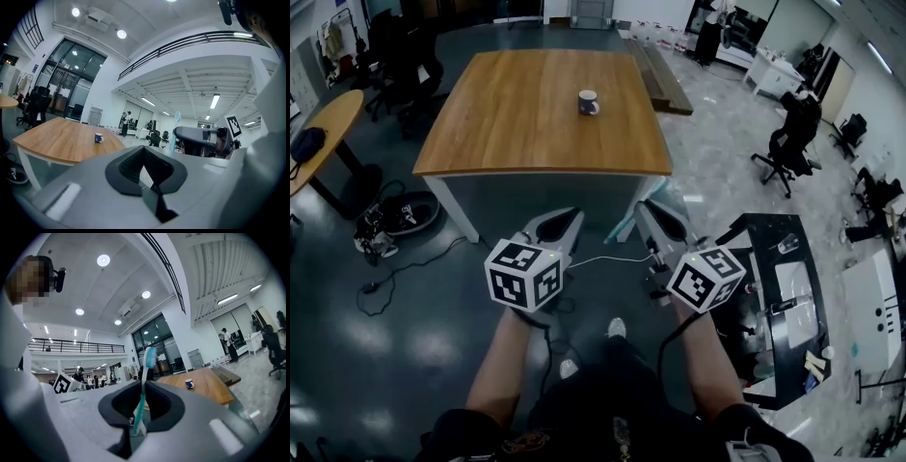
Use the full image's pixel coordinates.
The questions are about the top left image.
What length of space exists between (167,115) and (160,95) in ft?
11.90

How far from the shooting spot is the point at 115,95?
4.15m

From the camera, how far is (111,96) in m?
4.00

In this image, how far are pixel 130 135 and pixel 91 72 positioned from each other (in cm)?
511.1

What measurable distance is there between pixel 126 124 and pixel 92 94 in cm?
276.7

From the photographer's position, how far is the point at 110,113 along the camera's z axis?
4.04 m

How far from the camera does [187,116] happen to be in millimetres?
5124

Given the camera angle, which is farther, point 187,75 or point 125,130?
point 125,130

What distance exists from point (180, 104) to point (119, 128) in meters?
4.29

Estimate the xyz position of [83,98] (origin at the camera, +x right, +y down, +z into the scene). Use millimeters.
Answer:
(-3442, -903, 3164)

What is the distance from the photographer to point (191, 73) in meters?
1.42

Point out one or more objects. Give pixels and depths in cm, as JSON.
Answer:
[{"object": "cup", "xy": [98, 139], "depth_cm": 59.6}]

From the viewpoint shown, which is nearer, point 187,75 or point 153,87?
point 187,75

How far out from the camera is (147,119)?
6484 millimetres

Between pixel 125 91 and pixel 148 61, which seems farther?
pixel 125 91

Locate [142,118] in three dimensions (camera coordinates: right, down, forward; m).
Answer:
(0.022, 0.430, 6.069)

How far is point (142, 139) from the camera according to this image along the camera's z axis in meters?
4.80

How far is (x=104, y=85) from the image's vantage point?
142.72 inches
